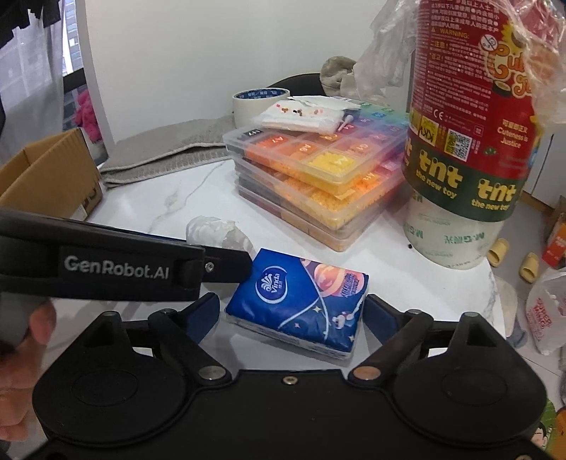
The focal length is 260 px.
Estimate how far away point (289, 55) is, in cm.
75.6
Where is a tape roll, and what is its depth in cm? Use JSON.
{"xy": [250, 103], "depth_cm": 32.2}
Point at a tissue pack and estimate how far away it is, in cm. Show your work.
Pixel: (307, 304)
Opposite edges: (239, 284), (359, 318)
Size in pixels = sqrt((359 - 239)^2 + (318 - 284)^2) = 125 px
Physical size: about 6.2 cm
Distance from the camera = focal length * physical size / size in pixels = 260 * 6.2 / 125 = 12.9 cm
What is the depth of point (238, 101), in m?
0.331
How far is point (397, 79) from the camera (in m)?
0.138
